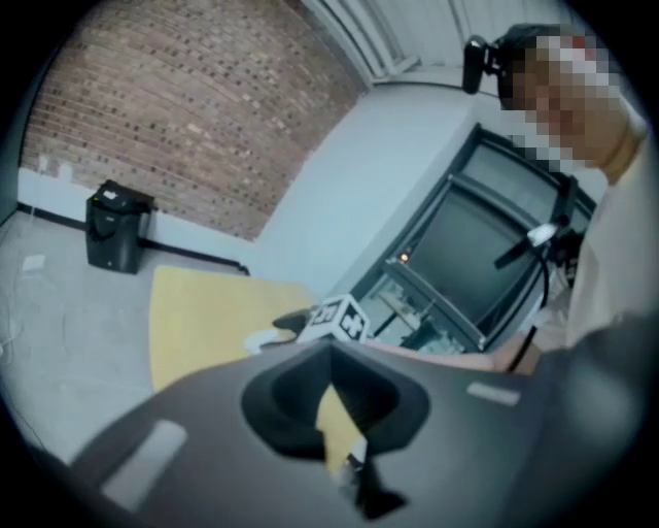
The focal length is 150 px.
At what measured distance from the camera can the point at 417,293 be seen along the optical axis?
95.3cm

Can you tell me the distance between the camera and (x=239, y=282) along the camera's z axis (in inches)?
18.83

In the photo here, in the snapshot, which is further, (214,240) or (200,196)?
(214,240)

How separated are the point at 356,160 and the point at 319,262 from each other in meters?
0.848

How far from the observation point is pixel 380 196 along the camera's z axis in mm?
913

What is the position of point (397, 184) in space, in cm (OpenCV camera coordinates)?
(41.2, -49.0, 85.9)

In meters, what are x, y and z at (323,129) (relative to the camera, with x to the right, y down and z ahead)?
(-0.077, -1.366, 1.297)

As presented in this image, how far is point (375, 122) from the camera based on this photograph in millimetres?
1054

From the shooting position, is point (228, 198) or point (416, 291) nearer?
point (416, 291)

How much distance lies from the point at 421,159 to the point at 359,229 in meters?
0.612

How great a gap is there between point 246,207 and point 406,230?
57.54 inches

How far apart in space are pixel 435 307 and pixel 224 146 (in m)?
1.958

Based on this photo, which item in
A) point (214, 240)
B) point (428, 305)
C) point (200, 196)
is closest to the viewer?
point (428, 305)

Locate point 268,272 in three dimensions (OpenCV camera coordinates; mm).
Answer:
(-602, 91, 1418)

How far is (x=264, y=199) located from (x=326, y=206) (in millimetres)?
748

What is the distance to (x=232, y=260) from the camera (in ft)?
5.333

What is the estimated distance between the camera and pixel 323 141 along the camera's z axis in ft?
4.526

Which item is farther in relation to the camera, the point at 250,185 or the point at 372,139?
the point at 250,185

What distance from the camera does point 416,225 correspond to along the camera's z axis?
3.322ft

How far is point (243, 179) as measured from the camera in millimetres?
1213

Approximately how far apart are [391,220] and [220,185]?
1.425 meters

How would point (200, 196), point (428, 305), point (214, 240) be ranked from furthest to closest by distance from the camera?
1. point (214, 240)
2. point (200, 196)
3. point (428, 305)

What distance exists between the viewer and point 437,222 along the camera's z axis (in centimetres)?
109.4
